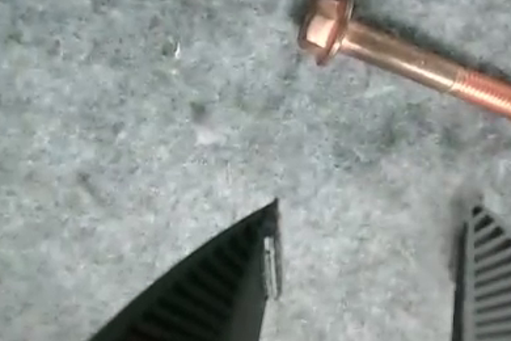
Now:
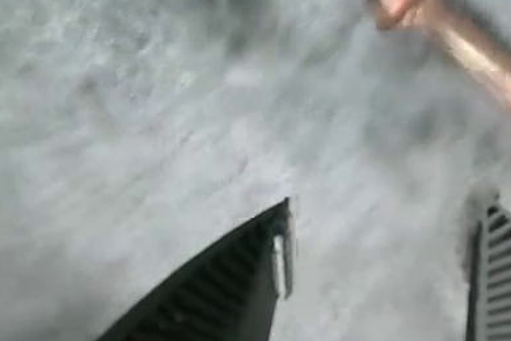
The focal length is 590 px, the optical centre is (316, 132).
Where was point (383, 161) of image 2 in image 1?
[359, 179]
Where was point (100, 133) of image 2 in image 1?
[105, 218]
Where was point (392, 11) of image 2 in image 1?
[322, 45]
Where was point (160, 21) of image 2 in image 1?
[130, 109]
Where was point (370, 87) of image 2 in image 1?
[327, 116]
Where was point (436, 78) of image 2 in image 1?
[384, 93]
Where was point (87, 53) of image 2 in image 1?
[76, 152]
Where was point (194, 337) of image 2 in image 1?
on the gripper
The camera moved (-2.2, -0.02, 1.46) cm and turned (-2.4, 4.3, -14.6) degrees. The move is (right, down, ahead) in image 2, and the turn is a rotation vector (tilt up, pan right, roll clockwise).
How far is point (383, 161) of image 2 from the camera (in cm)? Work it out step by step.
In image 1: (359, 179)
Lens distortion: small
Corrected for the turn = (359, 179) rotated by (2.4, -4.3, 14.6) degrees = (305, 158)
Parallax in x = 305 − 383 = -78 px
Pixels from centre = 305 − 316 = -11 px
Depth = (focal length × move right − pixels from centre × move ahead) ÷ parallax = (590 × (-2.2) − (-11) × 1.46) ÷ (-78) = (-1298 − (-16.06)) ÷ (-78) = -1281.94 ÷ (-78) = 16.4 cm
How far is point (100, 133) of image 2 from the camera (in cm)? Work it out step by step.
In image 1: (105, 218)
Lens distortion: small
Corrected for the turn = (105, 218) rotated by (2.4, -4.3, 14.6) degrees = (42, 132)
Parallax in x = 42 − 100 = -58 px
Pixels from centre = 42 − 316 = -274 px
Depth = (focal length × move right − pixels from centre × move ahead) ÷ parallax = (590 × (-2.2) − (-274) × 1.46) ÷ (-58) = (-1298 − (-400.04)) ÷ (-58) = -897.96 ÷ (-58) = 15.5 cm
